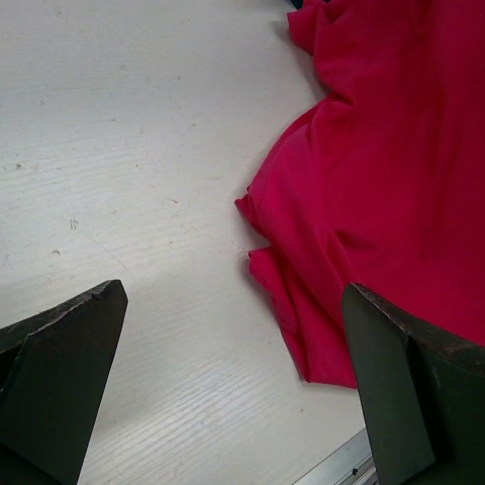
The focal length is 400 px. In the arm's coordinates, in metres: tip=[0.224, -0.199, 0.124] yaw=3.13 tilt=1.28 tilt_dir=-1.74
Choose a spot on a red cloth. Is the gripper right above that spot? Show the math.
Red cloth: at (422, 187)
Going straight down, the gripper lands at: (152, 329)
Offset right in the image ≈ 0.202 m
Offset up in the image ≈ 0.125 m
Image right, in the arm's axes = (cos(yaw), sin(yaw)) = (cos(3.13), sin(3.13)) = (-1.000, 0.012)
Image up, in the arm's axes = (-sin(yaw), cos(yaw)) = (-0.012, -1.000)
Move = offset right · image right + offset up · image up = 0.202 · (-1.000, 0.012) + 0.125 · (-0.012, -1.000) = (-0.204, -0.123) m
Goal = tip + move = (0.224, -0.199) + (-0.204, -0.123) = (0.020, -0.322) m
Length of the move = √((-0.204)² + (-0.123)²) = 0.238 m
Lined up (within 0.02 m)? 0.238 ≥ 0.02, so no
